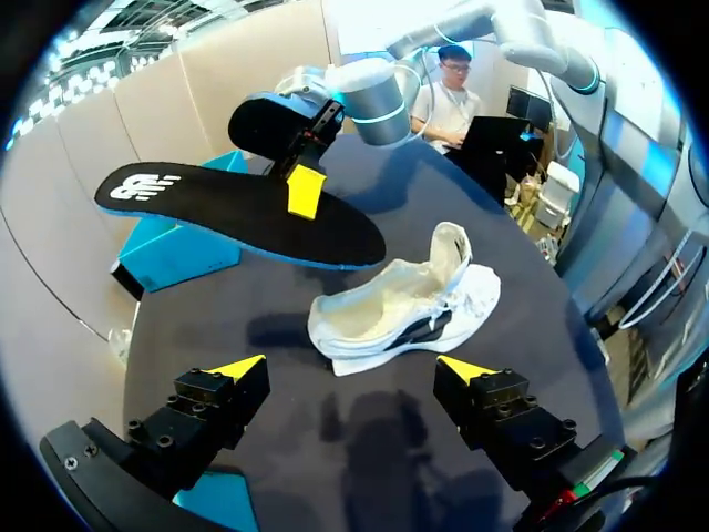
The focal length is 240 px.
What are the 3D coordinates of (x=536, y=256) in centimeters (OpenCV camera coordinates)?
(39.8, -3.2, 39.1)

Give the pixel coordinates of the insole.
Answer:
(238, 212)

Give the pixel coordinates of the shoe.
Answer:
[404,305]

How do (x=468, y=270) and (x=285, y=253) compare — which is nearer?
(x=285, y=253)

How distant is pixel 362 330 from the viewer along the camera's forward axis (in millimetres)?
284

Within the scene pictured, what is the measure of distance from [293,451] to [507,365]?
33.1 centimetres

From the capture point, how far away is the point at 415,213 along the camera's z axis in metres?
0.506

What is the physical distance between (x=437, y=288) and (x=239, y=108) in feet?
1.040

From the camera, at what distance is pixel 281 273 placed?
43.5 centimetres

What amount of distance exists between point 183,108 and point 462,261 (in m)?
2.783

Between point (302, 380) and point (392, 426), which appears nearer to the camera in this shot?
point (392, 426)

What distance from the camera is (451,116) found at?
1121 mm

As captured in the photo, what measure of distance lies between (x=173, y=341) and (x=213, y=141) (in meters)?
2.582

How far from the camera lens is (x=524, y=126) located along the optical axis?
75.8 cm

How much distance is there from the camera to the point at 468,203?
51.6 cm

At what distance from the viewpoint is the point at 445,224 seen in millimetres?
232

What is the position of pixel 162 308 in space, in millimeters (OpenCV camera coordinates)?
(-444, 88, 409)

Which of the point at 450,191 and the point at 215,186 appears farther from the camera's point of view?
the point at 450,191

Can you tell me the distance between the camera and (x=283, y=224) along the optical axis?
0.492 ft
